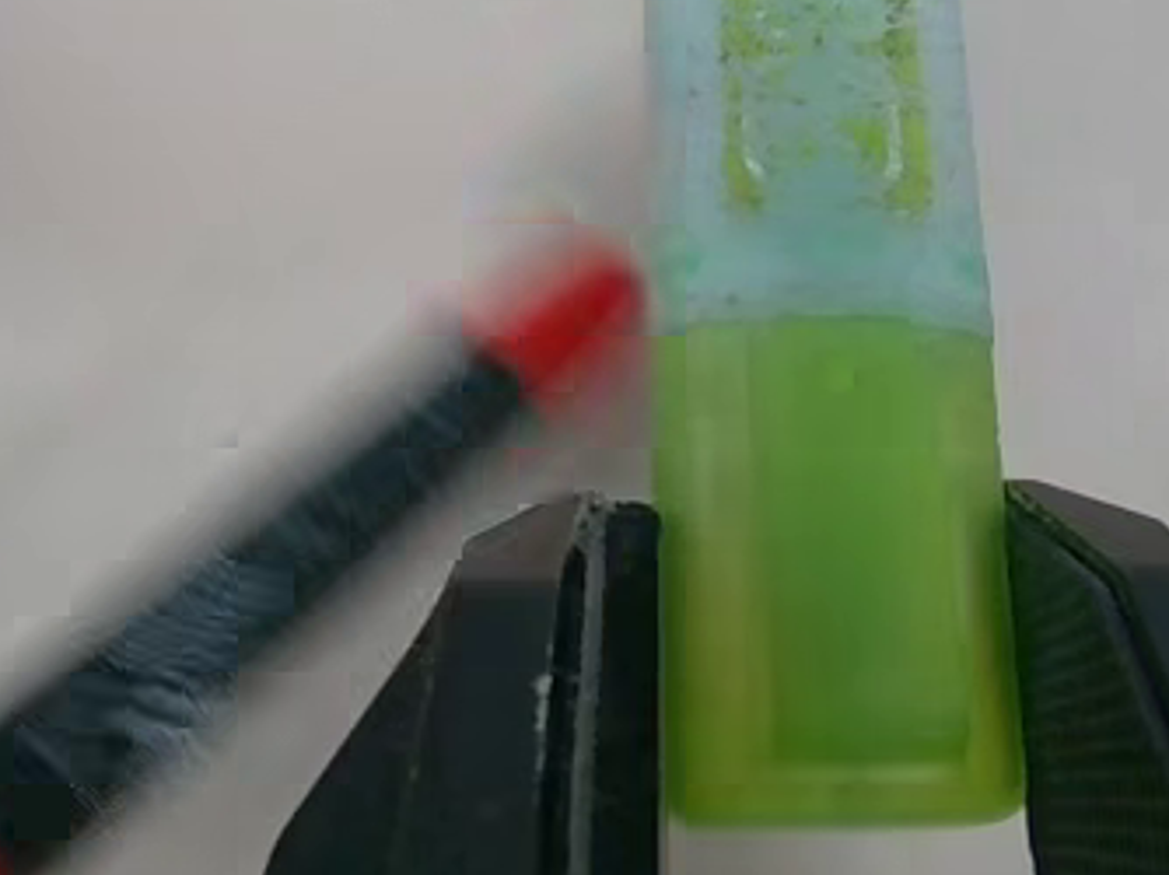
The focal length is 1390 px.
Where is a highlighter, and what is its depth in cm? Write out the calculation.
Pixel: (827, 288)
Edge pixels: (655, 194), (973, 183)
Apparent span = sqrt((973 - 655)^2 + (194 - 183)^2) = 318 px
Physical span: about 2.3 cm
Depth = focal length * physical span / apparent span = 1390 * 2.3 / 318 = 10.1 cm
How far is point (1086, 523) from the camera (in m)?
0.085
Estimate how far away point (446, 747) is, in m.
0.065
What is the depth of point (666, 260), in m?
0.099
